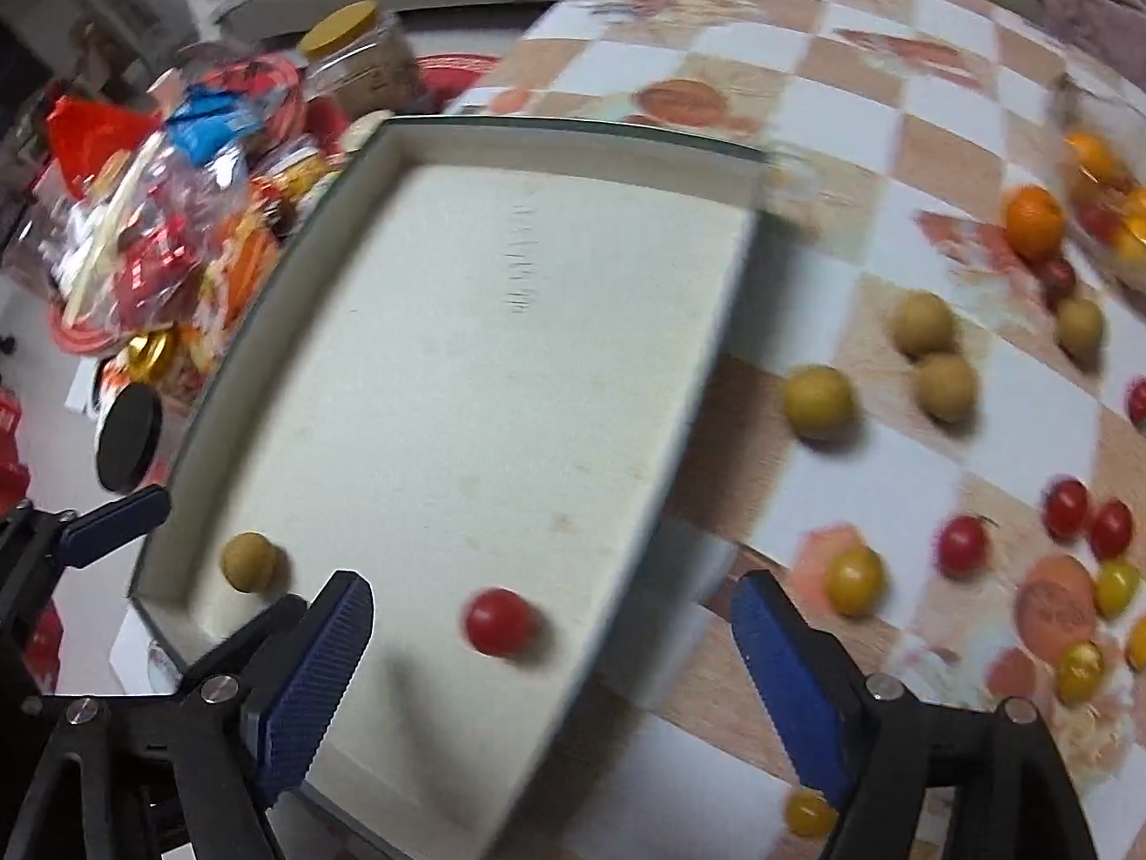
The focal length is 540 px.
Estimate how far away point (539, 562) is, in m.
0.183
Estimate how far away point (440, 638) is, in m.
0.184
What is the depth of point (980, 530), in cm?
13.1
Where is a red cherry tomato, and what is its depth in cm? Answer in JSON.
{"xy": [498, 623], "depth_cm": 16.0}
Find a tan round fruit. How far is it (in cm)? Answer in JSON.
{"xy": [943, 379], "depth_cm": 14.6}
